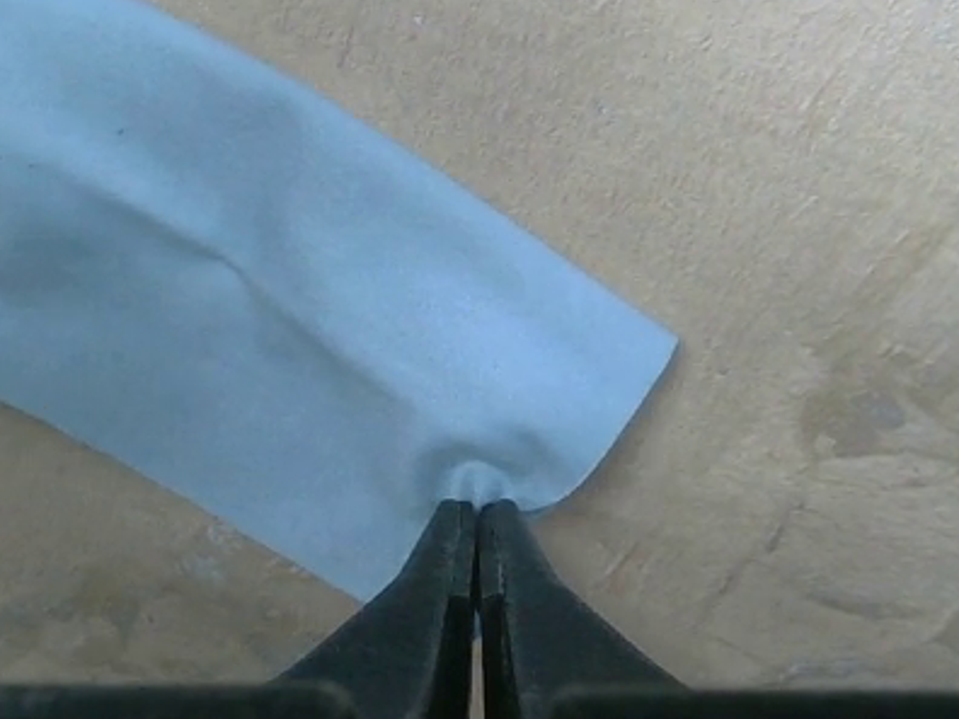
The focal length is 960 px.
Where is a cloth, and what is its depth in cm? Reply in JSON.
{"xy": [228, 313], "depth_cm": 15.1}
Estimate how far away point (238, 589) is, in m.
0.167
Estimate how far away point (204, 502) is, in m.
0.163
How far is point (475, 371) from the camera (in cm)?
14.7
